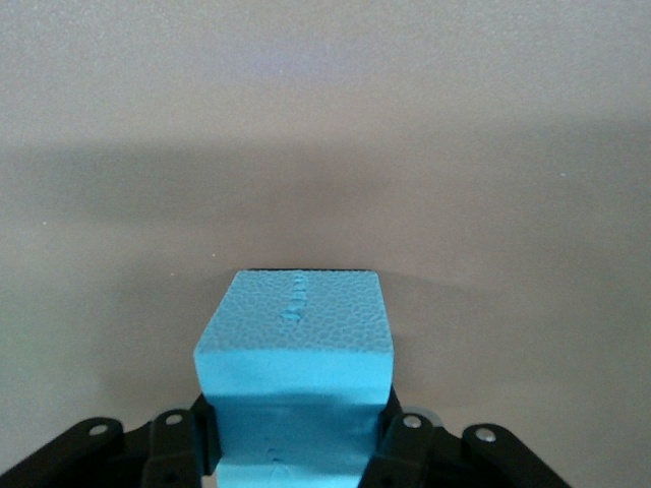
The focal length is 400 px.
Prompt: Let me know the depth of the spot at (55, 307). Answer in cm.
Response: Close to 18.7 cm.

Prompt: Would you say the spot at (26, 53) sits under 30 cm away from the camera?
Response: yes

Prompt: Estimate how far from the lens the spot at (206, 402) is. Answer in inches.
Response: 4.9 in or so.

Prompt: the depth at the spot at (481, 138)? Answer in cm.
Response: The camera is 14.2 cm from the spot at (481, 138).

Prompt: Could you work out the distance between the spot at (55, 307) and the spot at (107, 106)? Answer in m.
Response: Looks like 0.103 m.

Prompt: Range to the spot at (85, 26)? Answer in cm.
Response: Approximately 13.4 cm.

